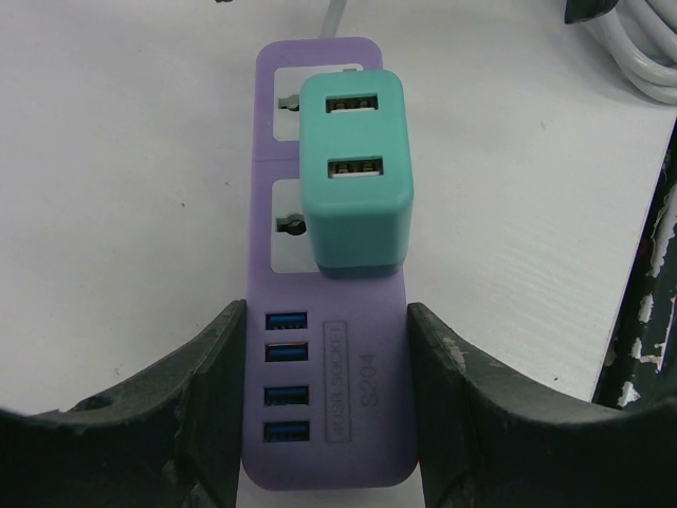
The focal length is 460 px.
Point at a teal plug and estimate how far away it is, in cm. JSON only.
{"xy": [355, 143], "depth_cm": 10.3}
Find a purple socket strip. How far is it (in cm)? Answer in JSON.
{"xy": [349, 450], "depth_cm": 12.1}
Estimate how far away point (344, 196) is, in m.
0.099
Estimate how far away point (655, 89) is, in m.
0.205
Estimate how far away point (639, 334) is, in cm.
16.3
